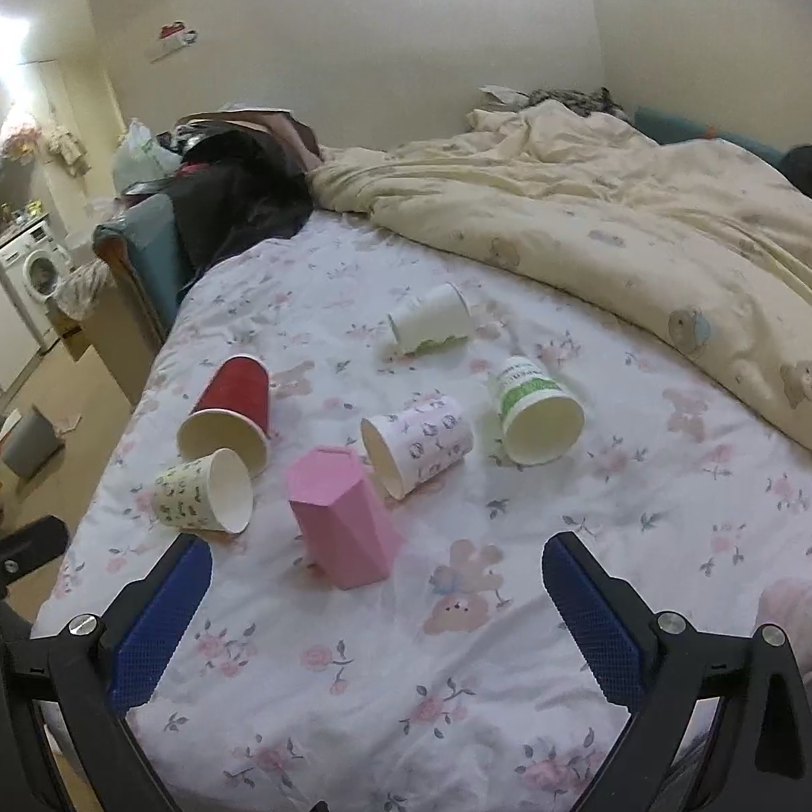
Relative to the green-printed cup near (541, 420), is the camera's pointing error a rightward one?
no
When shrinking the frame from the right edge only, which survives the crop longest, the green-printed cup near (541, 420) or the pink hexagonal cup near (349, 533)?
the pink hexagonal cup
